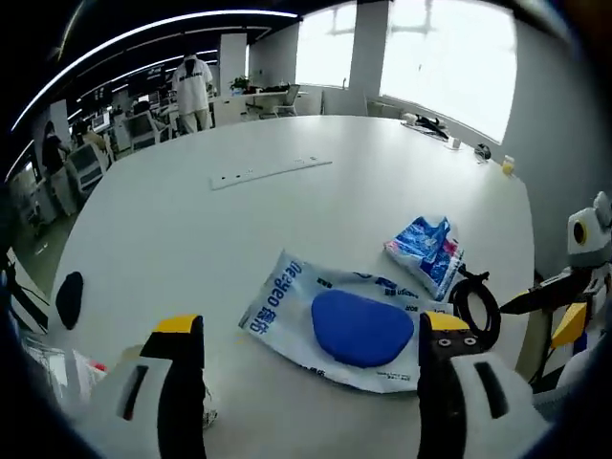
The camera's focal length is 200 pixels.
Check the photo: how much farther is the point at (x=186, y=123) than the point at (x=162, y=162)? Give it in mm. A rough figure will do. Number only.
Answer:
1439
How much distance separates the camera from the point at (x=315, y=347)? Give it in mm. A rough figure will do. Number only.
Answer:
159
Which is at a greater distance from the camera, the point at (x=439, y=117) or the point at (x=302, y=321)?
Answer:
point at (x=439, y=117)
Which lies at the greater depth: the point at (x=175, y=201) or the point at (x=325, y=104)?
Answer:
point at (x=325, y=104)
